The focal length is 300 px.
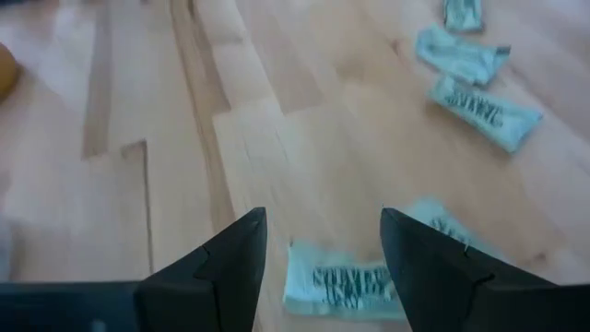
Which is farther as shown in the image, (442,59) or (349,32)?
(349,32)

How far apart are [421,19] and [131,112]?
0.719 feet

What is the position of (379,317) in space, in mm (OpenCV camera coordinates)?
(32, 58, 117)

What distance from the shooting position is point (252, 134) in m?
0.179

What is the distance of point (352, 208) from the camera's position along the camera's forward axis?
144 millimetres

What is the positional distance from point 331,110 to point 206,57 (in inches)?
4.48

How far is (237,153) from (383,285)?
0.339ft

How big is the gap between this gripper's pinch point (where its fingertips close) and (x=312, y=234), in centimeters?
3.3

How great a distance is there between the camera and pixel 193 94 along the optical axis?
20.6cm

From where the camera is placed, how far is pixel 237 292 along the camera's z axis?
70 millimetres

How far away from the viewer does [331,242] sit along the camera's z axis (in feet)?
0.449

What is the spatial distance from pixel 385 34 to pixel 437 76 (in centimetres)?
5.4

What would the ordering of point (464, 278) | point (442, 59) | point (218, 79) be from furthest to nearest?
point (218, 79) → point (442, 59) → point (464, 278)

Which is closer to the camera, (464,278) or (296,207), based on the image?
(464,278)

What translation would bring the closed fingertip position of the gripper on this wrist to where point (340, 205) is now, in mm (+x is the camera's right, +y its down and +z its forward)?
(11, -1, 37)

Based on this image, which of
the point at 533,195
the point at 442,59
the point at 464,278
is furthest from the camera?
the point at 442,59

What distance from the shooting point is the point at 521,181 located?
0.461ft

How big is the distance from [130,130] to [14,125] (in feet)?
0.317

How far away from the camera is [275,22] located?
24.2 centimetres

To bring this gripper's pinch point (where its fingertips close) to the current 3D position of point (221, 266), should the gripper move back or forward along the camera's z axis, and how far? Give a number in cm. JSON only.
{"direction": "back", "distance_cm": 4.6}

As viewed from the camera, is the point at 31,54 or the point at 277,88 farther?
the point at 31,54

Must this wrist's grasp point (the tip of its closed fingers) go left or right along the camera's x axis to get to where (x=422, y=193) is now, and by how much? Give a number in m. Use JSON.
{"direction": "right", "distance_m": 0.050}

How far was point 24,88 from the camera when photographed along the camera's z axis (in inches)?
9.35

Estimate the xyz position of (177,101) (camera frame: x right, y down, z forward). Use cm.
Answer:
(-8.2, -4.6, 20.4)

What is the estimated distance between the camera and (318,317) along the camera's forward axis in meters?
0.120

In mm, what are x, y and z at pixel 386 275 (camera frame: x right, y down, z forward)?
(37, 44, 122)

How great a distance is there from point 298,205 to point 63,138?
0.560 feet
